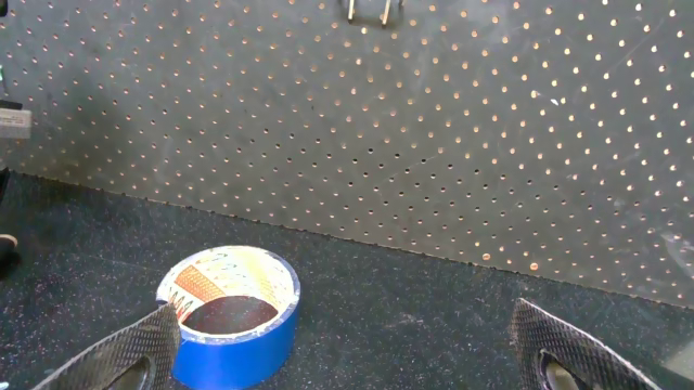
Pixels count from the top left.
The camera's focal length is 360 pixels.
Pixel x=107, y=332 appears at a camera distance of 10 inches.
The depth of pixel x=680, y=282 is 14 inches.
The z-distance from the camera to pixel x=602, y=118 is 12 inches.
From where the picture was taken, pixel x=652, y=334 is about 13 inches away.
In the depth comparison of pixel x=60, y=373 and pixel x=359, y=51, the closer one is pixel x=60, y=373.
